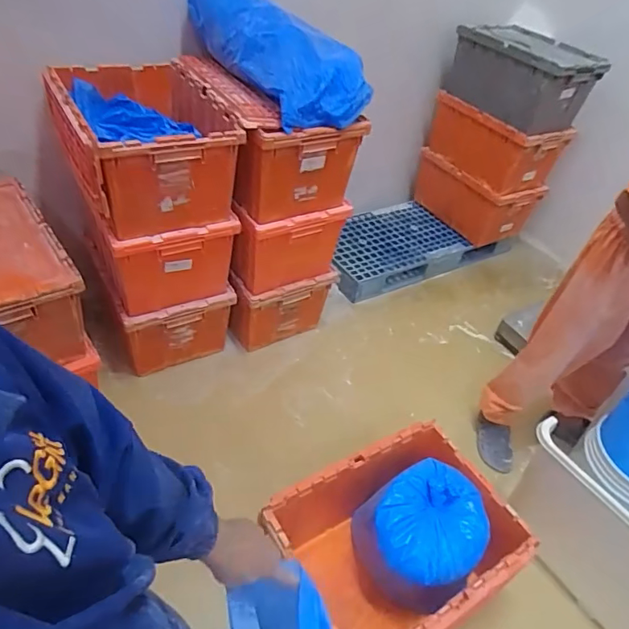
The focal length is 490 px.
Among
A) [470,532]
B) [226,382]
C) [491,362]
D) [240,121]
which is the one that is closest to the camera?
[470,532]

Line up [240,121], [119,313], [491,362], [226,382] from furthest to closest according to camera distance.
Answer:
[491,362] → [226,382] → [119,313] → [240,121]

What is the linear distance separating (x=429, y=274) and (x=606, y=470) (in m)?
1.53

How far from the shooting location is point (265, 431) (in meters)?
1.84

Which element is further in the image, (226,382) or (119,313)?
(226,382)

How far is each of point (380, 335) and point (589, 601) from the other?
1.30 m

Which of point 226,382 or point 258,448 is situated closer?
point 258,448

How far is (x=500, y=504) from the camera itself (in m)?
1.37

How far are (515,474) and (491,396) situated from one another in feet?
0.96

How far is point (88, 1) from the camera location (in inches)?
52.57

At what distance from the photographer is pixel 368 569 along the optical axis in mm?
1484

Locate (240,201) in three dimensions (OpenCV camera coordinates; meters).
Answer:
(-0.257, -0.395, 1.712)

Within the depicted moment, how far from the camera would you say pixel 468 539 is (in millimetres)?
1301

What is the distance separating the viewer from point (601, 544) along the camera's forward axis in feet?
4.87

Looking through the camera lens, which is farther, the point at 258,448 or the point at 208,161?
the point at 258,448

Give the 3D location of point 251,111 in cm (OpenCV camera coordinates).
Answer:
(-19.8, -63.8, 154.0)

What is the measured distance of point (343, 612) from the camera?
1.41 m

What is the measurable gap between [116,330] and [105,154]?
725 mm

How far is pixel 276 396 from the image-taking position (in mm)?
1982

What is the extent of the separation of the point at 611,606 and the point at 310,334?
1.46 metres

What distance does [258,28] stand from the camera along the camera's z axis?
5.273 feet

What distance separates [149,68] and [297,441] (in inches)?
57.64

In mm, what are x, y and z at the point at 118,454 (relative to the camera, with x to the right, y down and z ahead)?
(-185, 133, 464)
